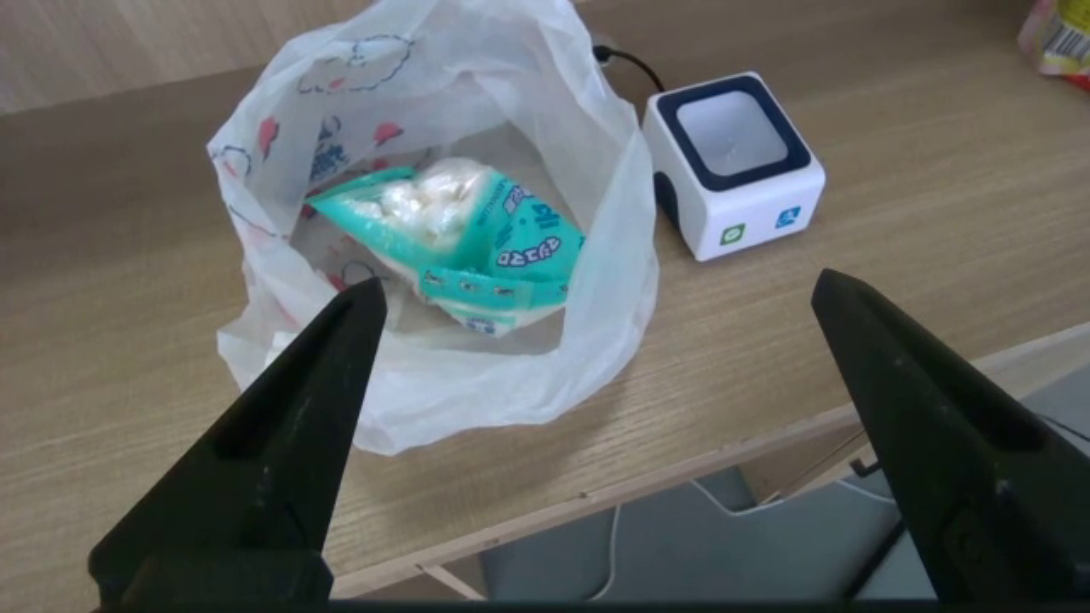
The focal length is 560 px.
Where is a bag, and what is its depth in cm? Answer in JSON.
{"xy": [436, 79], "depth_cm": 42.3}
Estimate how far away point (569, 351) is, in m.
0.266
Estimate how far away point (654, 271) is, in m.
0.348
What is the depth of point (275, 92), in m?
0.336
